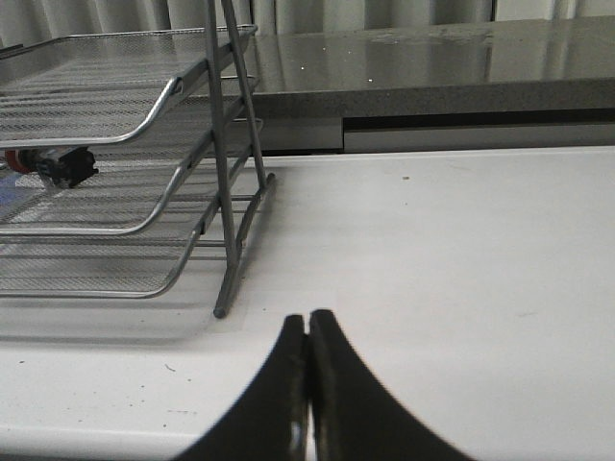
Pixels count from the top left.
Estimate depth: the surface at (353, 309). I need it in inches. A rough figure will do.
15 inches

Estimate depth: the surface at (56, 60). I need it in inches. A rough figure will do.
22 inches

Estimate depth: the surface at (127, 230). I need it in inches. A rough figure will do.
13 inches

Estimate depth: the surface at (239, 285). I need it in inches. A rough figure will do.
17 inches

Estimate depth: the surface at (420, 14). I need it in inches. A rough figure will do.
45 inches

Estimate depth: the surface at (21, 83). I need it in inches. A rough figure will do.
20 inches

